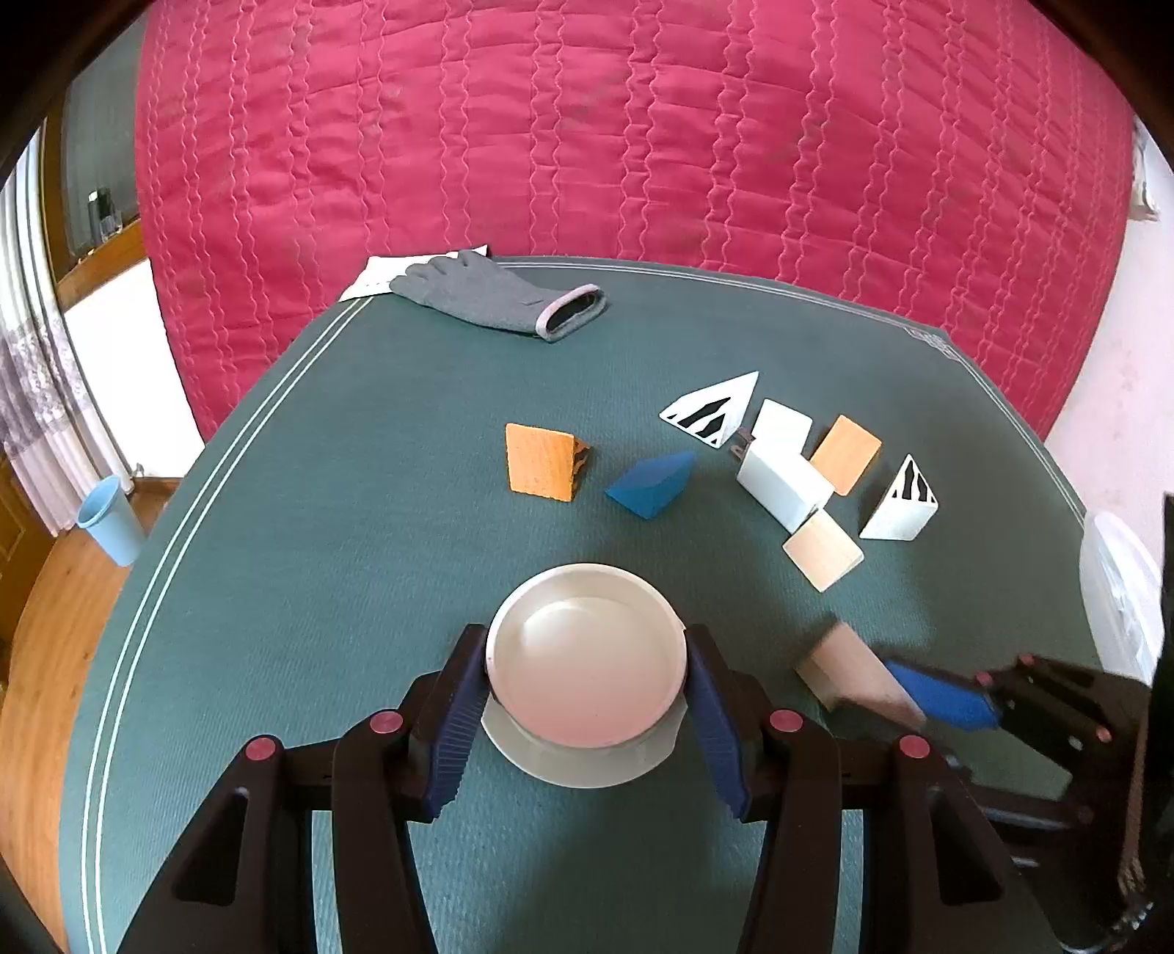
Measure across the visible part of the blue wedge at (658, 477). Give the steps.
Actual size ~ 3.8 cm
Edge pixels: (625, 509), (686, 451)
Size in pixels = sqrt((686 - 625)**2 + (509 - 451)**2) = 84 px
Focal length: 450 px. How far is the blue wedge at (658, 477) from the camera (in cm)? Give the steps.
Distance = focal length * actual size / size in pixels = 450 * 3.8 / 84 = 20.4 cm
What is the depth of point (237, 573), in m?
0.169
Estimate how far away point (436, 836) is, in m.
0.113
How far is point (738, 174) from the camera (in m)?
0.384
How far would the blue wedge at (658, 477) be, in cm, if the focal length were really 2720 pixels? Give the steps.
Distance = focal length * actual size / size in pixels = 2720 * 3.8 / 84 = 123.0 cm
